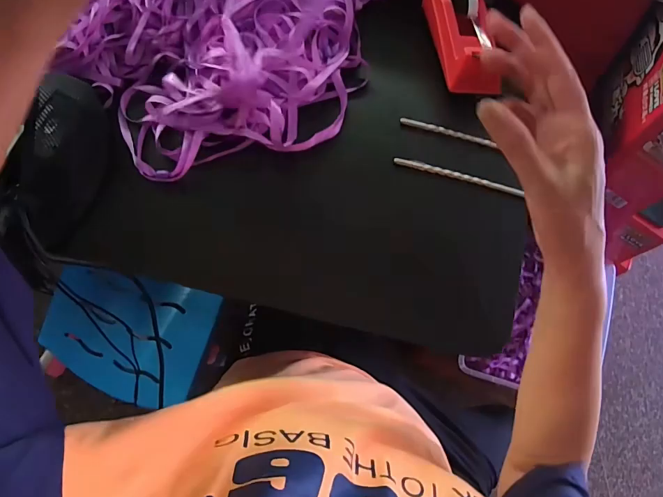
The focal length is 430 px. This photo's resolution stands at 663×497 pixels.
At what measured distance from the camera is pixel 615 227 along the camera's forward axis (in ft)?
2.109

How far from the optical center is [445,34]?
16.84 inches

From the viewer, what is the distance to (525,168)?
0.220 m

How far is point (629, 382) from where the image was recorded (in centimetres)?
109.3

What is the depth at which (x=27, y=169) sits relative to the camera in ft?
1.261

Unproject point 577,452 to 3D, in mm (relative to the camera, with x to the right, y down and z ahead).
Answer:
(216, 161, 291)

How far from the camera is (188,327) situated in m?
0.737

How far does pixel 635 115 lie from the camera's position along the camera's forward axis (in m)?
0.437

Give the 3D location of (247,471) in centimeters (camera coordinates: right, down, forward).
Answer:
(-4.4, 11.9, 20.5)

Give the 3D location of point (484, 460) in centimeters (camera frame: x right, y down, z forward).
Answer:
(24.2, 31.1, 56.4)

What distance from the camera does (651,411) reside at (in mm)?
1085

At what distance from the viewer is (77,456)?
0.477 feet
